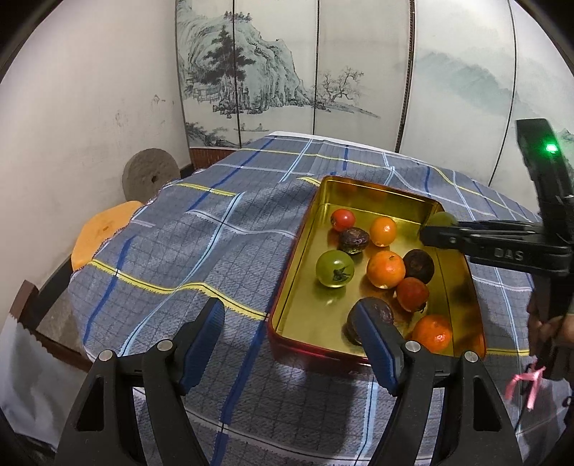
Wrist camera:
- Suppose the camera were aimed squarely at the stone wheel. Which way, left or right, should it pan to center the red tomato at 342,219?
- right
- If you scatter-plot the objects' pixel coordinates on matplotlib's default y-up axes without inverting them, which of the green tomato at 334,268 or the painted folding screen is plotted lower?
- the painted folding screen
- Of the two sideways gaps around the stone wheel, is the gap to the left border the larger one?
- no
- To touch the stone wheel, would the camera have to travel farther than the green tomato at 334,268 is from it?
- yes
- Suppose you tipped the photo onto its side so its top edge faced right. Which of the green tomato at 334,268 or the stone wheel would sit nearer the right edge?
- the stone wheel
